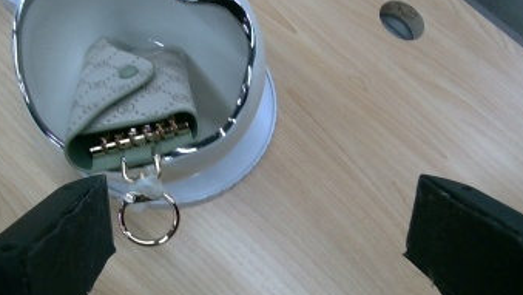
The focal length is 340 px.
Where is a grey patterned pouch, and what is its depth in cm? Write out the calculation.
Position in the image: (131, 113)
Edges: (75, 103), (194, 117)
Size in the image = sqrt((194 - 75)**2 + (117 - 103)**2) = 120 px
True size ~ 5.9 cm
Distance = focal length * true size / size in the image = 340 * 5.9 / 120 = 16.7 cm
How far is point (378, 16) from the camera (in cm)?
33.2
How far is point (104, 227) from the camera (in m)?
0.09
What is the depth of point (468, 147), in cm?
30.0
